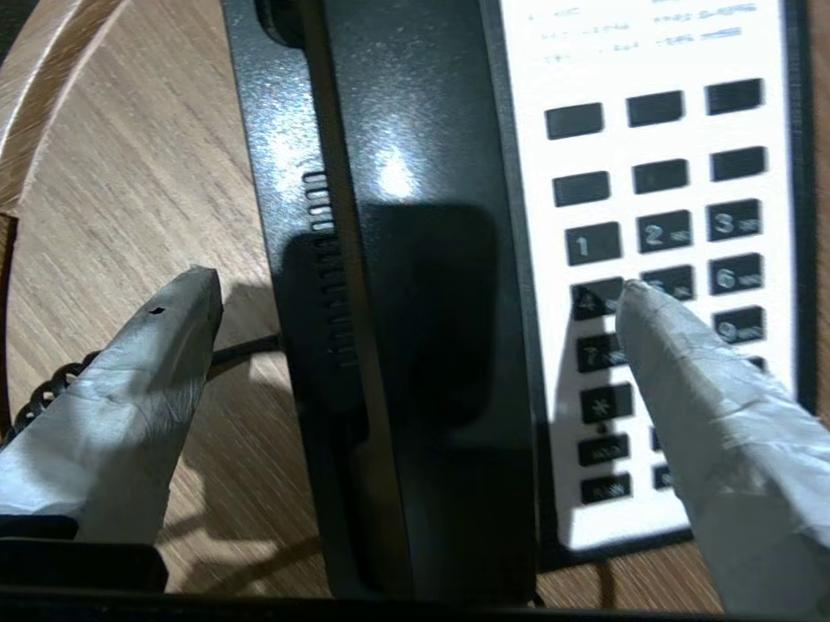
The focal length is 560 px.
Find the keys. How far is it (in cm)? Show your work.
Position in the image: (663, 234)
Edges: (638, 235), (690, 228)
Size in the image = √((690 − 638)² + (235 − 228)²) = 52 px
Physical size ≈ 1.4 cm
Distance from the camera = focal length × physical size / size in the image = 560 × 1.4 / 52 = 15.1 cm
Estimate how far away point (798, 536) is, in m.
0.076
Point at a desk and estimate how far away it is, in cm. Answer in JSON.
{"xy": [98, 191], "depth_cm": 18.6}
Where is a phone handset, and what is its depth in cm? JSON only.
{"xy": [418, 346], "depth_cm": 11.7}
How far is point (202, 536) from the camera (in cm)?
19.9
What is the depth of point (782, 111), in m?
0.142
